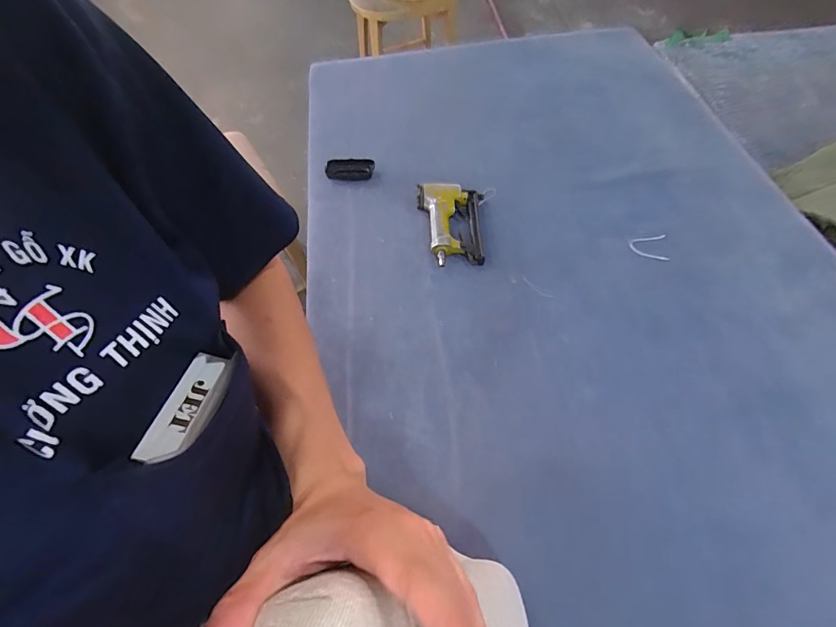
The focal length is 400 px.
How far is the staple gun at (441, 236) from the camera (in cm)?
78.4
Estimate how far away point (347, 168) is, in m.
0.863
